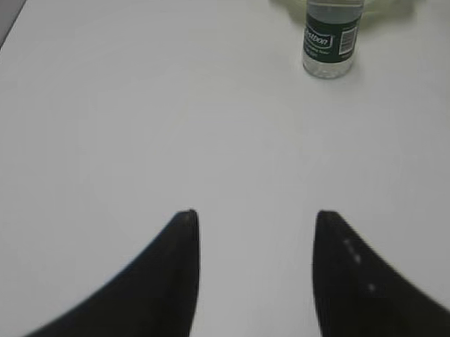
Input: Does moving the gripper forward 60 cm result in the fingertips stopping short of the bottle? Reply YES or NO.
Output: NO
Input: In which horizontal direction in the image must the bottle be moved to line up with the gripper?
Output: left
